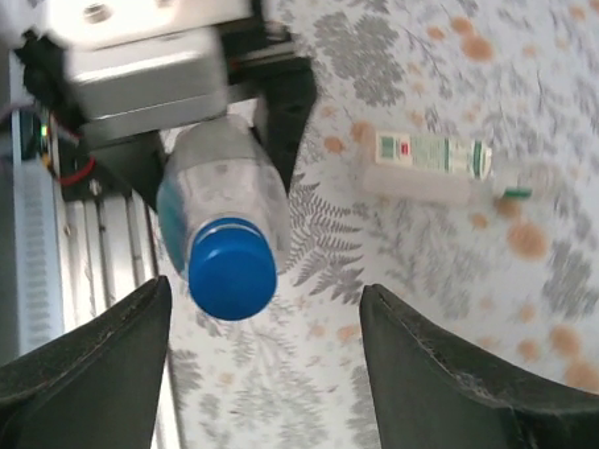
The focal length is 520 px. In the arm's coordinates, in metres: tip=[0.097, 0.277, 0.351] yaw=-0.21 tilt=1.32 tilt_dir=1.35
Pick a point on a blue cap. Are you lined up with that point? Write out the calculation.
Blue cap: at (231, 268)
Spot straight below the gripper: (257, 418)
Gap right in the picture ≈ -0.010 m
Gap up in the picture ≈ 0.015 m
Picture right, in the arm's axes = (cos(yaw), sin(yaw)) = (cos(-0.21), sin(-0.21)) = (0.978, -0.208)
Picture up, in the arm's axes = (-sin(yaw), cos(yaw)) = (0.208, 0.978)
Move = gap right × picture right + gap up × picture up = -0.010 × (0.978, -0.208) + 0.015 × (0.208, 0.978) = (-0.007, 0.017) m
Target = tip + move = (0.097, 0.277) + (-0.007, 0.017) = (0.090, 0.294) m
Length of the move = √((-0.007)² + 0.017²) = 0.018 m
Lined up (within 0.02 m)? 0.018 < 0.02, so yes
